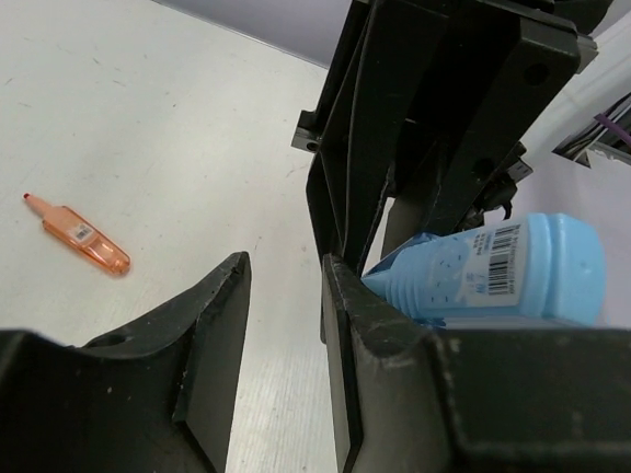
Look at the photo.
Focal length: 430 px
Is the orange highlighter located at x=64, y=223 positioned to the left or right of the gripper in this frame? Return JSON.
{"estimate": "left"}

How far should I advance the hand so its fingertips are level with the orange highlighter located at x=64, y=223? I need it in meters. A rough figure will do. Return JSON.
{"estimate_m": 0.15}

